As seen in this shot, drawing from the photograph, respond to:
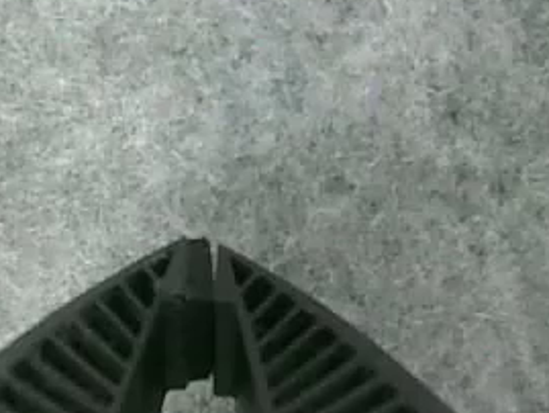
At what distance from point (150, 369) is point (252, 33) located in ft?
0.17

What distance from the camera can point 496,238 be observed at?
13.2cm

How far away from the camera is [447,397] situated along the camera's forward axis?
13.2cm

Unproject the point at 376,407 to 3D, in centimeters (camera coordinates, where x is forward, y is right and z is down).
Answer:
(9.9, 1.1, 2.1)

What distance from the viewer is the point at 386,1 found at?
13.3cm

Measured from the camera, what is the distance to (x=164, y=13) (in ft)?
0.44

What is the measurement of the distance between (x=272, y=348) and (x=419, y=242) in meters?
0.03

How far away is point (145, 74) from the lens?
0.442ft

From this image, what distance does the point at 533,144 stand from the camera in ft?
0.43

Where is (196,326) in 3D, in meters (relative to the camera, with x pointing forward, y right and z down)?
(0.115, -0.010, 0.015)

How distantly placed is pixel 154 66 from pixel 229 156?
0.058 ft

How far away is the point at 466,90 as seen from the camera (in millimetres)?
132

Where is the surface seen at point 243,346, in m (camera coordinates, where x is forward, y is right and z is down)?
(0.106, -0.003, 0.016)

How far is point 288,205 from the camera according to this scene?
13.3 centimetres

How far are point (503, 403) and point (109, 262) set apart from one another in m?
0.06

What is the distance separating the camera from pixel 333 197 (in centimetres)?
13.3
